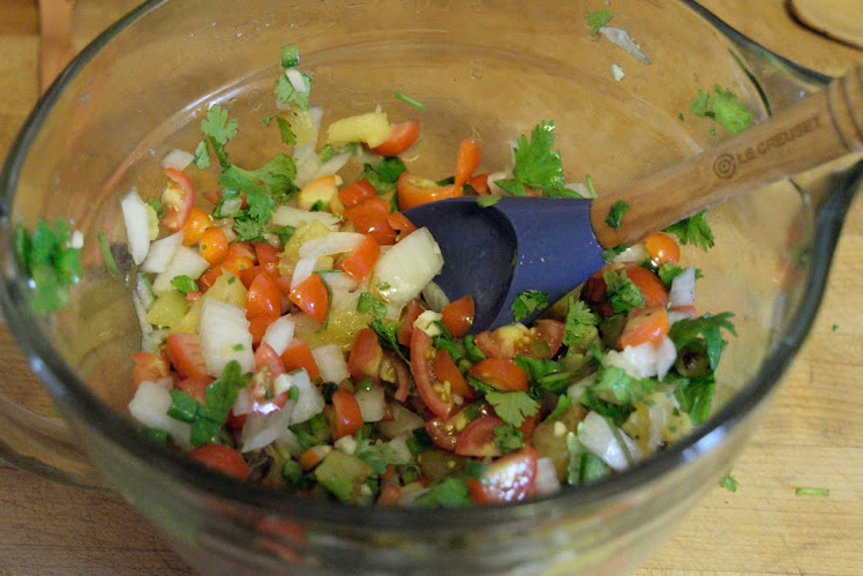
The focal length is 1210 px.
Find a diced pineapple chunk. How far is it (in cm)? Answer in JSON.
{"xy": [360, 130], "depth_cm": 41.9}
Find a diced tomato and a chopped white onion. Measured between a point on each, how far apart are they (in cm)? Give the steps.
Diced tomato: at (428, 378), depth ≈ 37.4 cm
Chopped white onion: at (407, 267), depth ≈ 39.9 cm
Offset in the image plane ≈ 3.5 cm
Depth offset = 39.9 − 37.4 = 2.5 cm
Total distance = √(offset in the image plane² + depth offset²) = √(3.5² + 2.5²) = 4.3 cm
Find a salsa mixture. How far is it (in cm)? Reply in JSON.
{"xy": [378, 337], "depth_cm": 38.7}
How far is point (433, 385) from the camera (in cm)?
37.4
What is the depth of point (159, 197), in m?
0.407
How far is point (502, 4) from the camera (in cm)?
41.0
